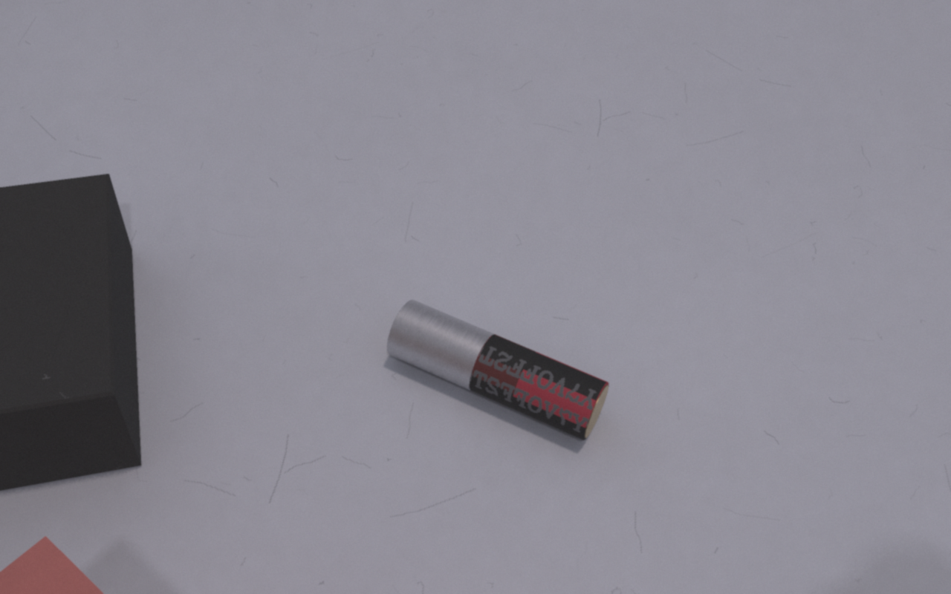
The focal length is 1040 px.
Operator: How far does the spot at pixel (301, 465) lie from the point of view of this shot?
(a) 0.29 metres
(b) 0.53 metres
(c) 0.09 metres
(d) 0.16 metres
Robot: a
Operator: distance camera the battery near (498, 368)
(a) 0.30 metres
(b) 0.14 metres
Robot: a
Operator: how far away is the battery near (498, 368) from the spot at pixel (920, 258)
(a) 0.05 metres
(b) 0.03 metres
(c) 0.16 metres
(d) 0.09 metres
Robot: c
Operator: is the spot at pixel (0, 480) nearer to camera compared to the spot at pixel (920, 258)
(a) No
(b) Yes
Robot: b
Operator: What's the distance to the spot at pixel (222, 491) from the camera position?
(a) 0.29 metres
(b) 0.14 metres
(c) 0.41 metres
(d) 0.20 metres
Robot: a
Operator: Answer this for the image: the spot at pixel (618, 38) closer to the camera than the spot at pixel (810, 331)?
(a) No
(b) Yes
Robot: a
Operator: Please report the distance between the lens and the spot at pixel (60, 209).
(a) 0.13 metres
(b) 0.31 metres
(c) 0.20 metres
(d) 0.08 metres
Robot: b
